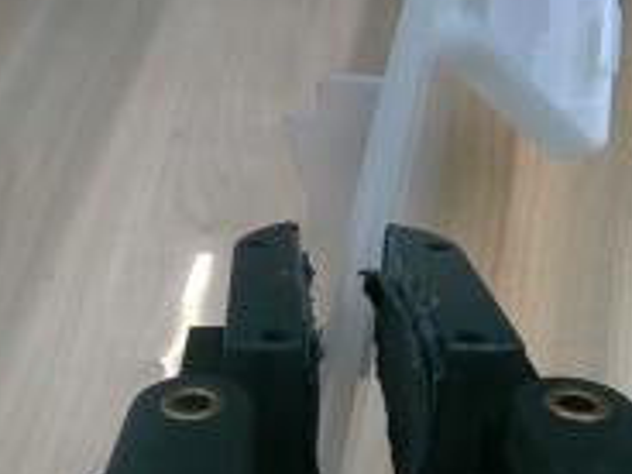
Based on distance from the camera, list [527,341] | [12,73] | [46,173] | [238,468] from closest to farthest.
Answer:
[238,468], [527,341], [46,173], [12,73]

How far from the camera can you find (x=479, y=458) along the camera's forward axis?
0.082m

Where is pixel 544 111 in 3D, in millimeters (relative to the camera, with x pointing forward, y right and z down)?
(155, 46, -25)

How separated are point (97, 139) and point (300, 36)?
0.082 metres

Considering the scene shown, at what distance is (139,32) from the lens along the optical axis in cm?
29.2

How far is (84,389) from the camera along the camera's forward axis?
0.212m

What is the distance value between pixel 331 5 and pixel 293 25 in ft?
0.053

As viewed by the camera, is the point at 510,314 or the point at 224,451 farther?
the point at 510,314

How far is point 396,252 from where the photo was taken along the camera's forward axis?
106mm

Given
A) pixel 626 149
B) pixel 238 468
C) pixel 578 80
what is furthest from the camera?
pixel 626 149

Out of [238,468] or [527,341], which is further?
[527,341]

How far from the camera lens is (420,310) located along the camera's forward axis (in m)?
0.091

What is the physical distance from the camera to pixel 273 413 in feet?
0.275

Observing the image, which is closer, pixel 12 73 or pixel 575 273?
pixel 575 273

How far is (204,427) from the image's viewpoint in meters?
0.073

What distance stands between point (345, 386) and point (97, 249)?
0.507 feet

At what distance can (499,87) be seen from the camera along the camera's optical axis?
150 mm

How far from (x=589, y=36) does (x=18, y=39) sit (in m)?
0.223

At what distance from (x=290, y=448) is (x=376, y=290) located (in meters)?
0.033

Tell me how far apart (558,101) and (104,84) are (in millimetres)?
180

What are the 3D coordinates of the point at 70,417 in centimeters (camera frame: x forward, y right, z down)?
(20.8, -7.1, 5.2)

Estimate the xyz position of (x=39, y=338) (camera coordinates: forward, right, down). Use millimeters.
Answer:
(223, -85, 31)

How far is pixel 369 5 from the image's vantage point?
0.281 metres
